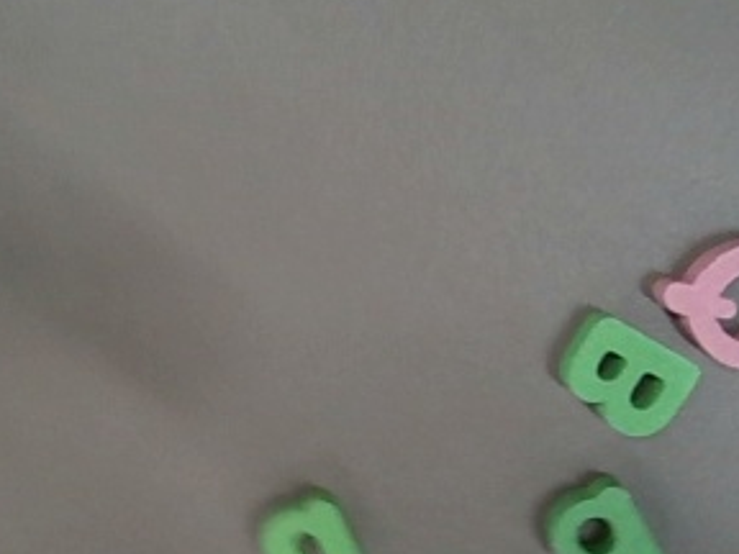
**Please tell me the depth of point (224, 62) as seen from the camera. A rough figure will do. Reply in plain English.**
The depth of point (224, 62) is 246 millimetres.

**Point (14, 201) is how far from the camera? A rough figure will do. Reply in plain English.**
Point (14, 201) sits 248 millimetres from the camera.

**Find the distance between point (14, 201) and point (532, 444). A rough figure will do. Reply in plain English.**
Measured point to point, point (14, 201) and point (532, 444) are 150 millimetres apart.

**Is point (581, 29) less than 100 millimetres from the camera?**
No

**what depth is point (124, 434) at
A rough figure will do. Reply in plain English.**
The picture puts point (124, 434) at a depth of 262 millimetres.

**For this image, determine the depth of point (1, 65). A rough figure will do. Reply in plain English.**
The picture puts point (1, 65) at a depth of 242 millimetres.

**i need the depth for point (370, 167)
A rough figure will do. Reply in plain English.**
The distance from the camera to point (370, 167) is 254 millimetres.

